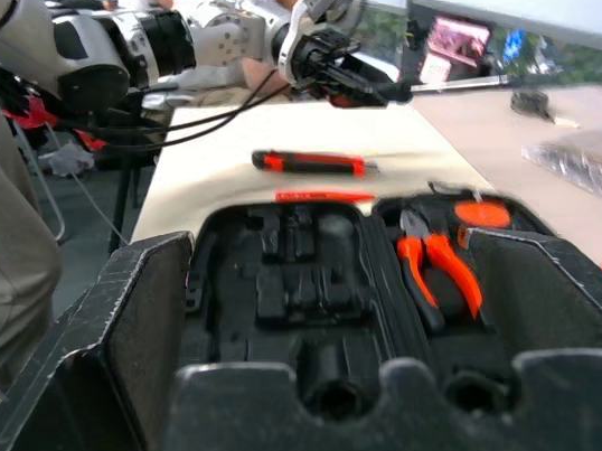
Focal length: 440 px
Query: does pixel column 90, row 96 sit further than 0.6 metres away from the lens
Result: no
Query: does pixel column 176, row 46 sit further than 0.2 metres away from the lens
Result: yes
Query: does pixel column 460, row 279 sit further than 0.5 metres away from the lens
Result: no
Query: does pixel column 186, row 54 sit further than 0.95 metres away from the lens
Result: no
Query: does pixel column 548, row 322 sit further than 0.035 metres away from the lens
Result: yes
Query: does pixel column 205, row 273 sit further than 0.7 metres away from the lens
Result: no
